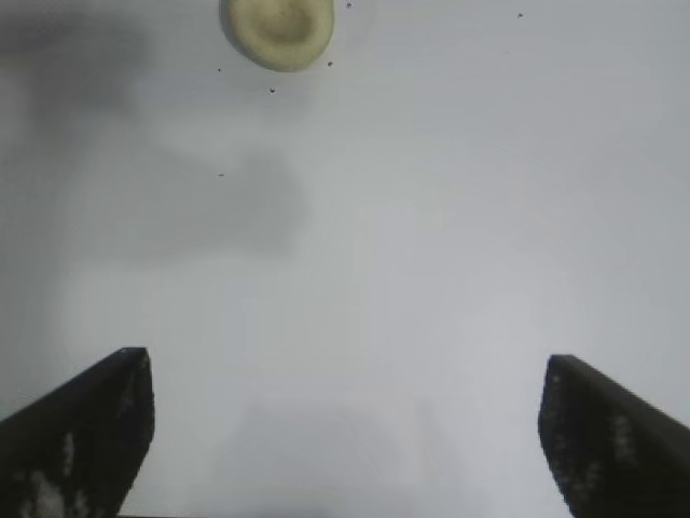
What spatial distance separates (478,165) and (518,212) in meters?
0.032

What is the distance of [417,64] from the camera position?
0.281 metres

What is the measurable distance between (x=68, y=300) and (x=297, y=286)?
116mm

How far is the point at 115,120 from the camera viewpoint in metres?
0.279

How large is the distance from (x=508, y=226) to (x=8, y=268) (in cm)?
25.5

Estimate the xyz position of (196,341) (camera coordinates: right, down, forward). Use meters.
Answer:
(-0.078, 0.049, 0.286)

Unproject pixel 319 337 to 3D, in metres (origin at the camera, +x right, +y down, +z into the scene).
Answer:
(-0.015, 0.047, 0.288)

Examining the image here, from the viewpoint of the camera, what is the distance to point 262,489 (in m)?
0.292

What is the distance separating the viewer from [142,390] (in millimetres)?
115

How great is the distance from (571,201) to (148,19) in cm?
23.2

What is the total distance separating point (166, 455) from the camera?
0.950ft

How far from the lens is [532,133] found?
283 mm

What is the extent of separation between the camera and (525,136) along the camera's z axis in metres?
0.283

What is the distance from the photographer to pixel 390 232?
0.936 feet

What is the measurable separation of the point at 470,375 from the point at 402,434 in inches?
1.87

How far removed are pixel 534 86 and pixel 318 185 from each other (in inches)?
4.72

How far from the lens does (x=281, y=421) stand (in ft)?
0.951

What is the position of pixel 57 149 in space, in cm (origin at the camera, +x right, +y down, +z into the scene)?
(-14.5, -4.9, 27.9)
